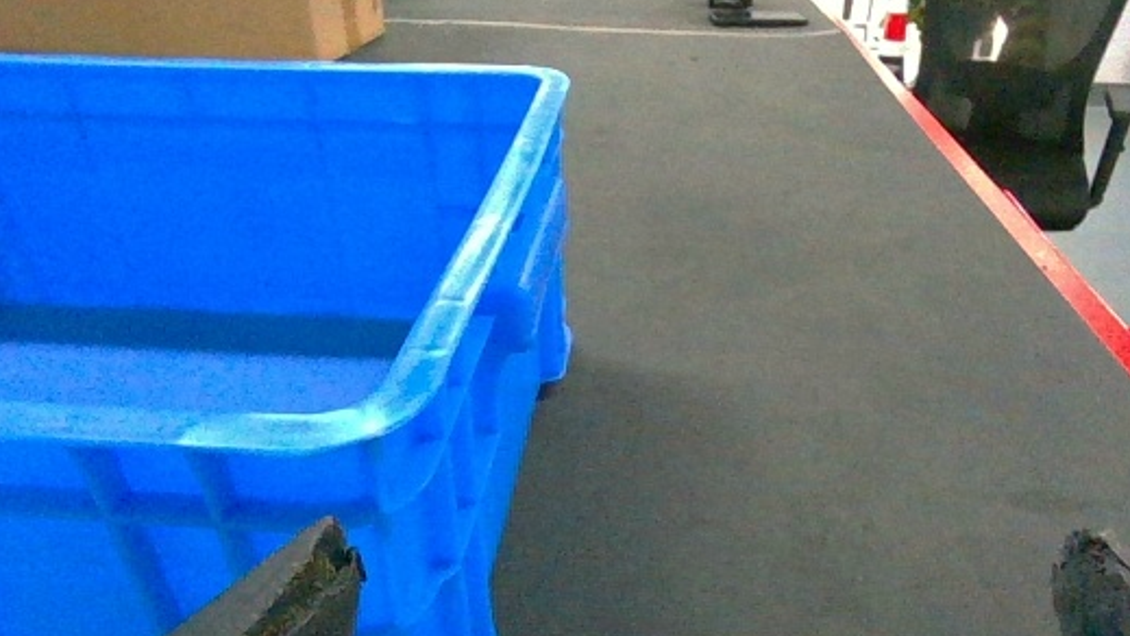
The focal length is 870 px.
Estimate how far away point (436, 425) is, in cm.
24.0
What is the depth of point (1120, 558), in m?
0.094
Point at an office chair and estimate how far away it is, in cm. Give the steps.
Location: (1033, 20)
Opposite edges: (924, 8), (1109, 38)
Span in the image = √((1109 − 924)² + (38 − 8)²) = 187 px
Real span ≈ 41.3 cm
Depth = focal length × real span / span in the image = 870 × 41.3 / 187 = 192.1 cm
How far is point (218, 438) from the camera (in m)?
0.197
